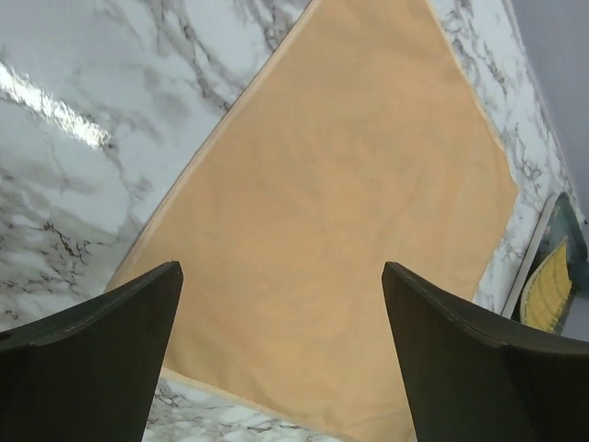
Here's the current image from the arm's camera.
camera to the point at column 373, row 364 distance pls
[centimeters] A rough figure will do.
45 centimeters.
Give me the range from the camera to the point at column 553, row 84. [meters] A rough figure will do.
0.62 meters.
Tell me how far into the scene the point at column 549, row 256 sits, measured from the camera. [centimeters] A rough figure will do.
65 centimeters.
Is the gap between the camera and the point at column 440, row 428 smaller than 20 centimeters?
Yes.
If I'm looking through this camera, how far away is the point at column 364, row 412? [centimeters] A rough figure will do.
45 centimeters.
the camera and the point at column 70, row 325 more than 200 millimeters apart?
No.
